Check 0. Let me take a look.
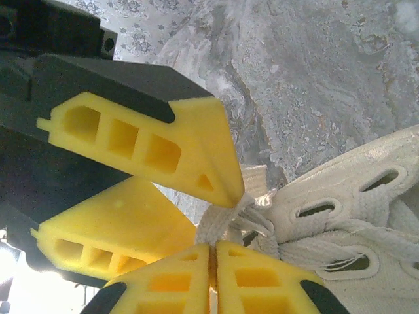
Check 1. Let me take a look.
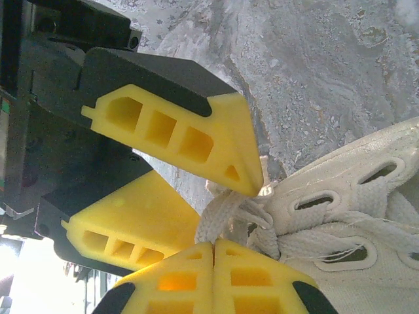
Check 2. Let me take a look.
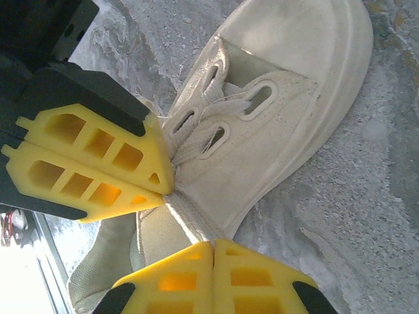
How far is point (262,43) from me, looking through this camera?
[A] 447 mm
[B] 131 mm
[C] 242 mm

[B] 131 mm

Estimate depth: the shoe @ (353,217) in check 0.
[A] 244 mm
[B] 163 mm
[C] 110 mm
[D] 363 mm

[C] 110 mm

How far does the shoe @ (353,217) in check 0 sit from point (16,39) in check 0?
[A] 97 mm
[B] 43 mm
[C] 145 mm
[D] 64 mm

[C] 145 mm

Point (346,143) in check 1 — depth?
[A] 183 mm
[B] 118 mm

[A] 183 mm

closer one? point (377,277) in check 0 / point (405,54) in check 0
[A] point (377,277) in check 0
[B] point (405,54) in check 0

[A] point (377,277) in check 0

